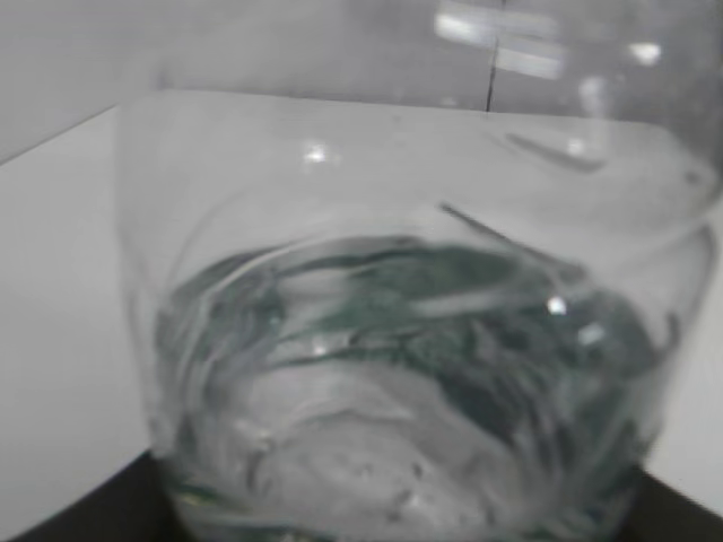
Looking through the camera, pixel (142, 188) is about 0.40 m away.
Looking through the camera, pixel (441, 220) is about 0.37 m away.
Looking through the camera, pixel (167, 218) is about 0.36 m away.
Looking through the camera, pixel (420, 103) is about 0.66 m away.
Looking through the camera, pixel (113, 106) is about 0.59 m away.
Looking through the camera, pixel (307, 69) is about 0.65 m away.
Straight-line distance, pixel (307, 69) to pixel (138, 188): 0.32 m.
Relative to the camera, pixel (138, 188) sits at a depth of 0.40 m.
